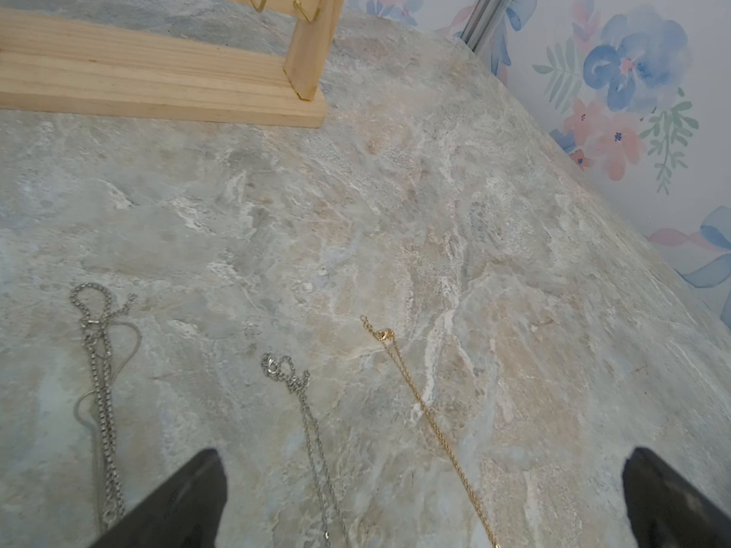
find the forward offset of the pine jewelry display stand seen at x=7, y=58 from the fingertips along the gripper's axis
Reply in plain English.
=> The approach depth from the fingertips to the pine jewelry display stand seen at x=7, y=58 is about 21.3cm.
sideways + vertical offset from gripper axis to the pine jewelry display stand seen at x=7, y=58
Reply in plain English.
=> Aligning the claw with the pine jewelry display stand seen at x=7, y=58 in the gripper frame takes 26.1cm left and 5.9cm up.
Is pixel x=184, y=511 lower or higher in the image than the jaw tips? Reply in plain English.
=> Pixel x=184, y=511 is lower in the image.
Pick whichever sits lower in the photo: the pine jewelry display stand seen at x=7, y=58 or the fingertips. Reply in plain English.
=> In the photo, the fingertips appear lower than the pine jewelry display stand seen at x=7, y=58.
